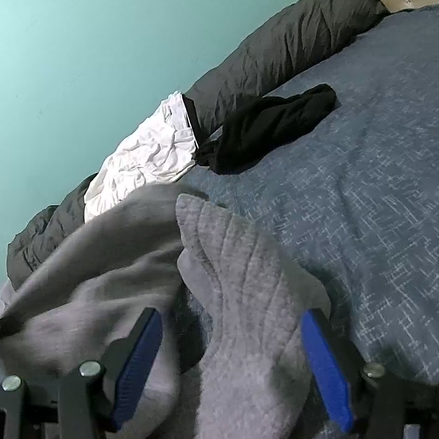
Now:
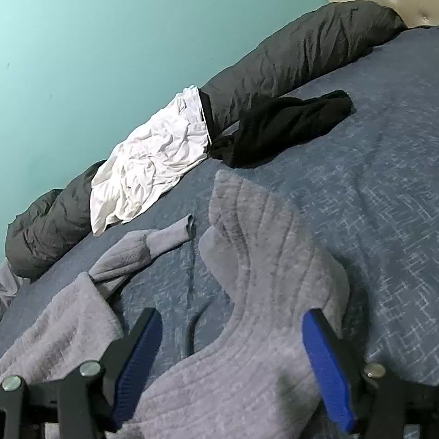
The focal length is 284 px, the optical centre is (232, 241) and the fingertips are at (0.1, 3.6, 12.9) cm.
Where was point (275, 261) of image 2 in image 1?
[240, 289]
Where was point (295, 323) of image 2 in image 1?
[264, 351]
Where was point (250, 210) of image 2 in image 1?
[211, 237]
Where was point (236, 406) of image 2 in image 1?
[216, 431]
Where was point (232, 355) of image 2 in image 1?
[215, 377]
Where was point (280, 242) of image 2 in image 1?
[242, 270]
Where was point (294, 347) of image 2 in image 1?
[264, 374]
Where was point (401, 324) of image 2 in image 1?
[382, 347]
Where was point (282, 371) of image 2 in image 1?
[257, 398]
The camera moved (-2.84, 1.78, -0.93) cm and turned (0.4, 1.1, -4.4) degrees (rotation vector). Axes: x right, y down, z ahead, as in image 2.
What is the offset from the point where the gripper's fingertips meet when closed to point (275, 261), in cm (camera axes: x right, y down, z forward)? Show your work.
In image 1: (240, 289)
Lens distortion: small
With the camera's turn undone = (240, 289) rotated by (-0.4, -1.1, 4.4) degrees = (231, 291)
Parallax in x = 231 - 275 = -44 px
Pixels from centre = 231 - 232 = -1 px
Depth = (focal length · move right - pixels from centre · move ahead) / parallax = (284 · (-2.84) - (-1) · (-0.93)) / (-44) = (-806.56 - 0.93) / (-44) = -807.49 / (-44) = 18.4 cm
Right of the camera = (x - centre x) · depth / focal length = (275 - 232) · 18.4 / 284 = 2.8 cm
Down from the camera = (y - centre y) · depth / focal length = (261 - 241) · 18.4 / 284 = 1.3 cm
Offset = (right, down, depth) - fingertips = (2.8, 1.3, 18.4) - (0.1, 3.6, 12.9) = (2.7, -2.3, 5.5) cm
Would the fingertips close on that exact spot? no
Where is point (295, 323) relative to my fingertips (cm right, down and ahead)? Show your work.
In image 1: (264, 351)
Lens distortion: small
With the camera's turn undone = (264, 351) rotated by (-0.4, -1.1, 4.4) degrees = (250, 355)
Parallax in x = 250 - 295 = -45 px
Pixels from centre = 250 - 232 = 18 px
Depth = (focal length · move right - pixels from centre · move ahead) / parallax = (284 · (-2.84) - 18 · (-0.93)) / (-45) = (-806.56 - (-16.74)) / (-45) = -789.82 / (-45) = 17.6 cm
Right of the camera ≈ 4.1 cm
Down from the camera ≈ 5.4 cm
Offset = (right, down, depth) - fingertips = (4.1, 5.4, 17.6) - (0.1, 3.6, 12.9) = (4.0, 1.8, 4.7) cm
Would the fingertips close on that exact spot? no
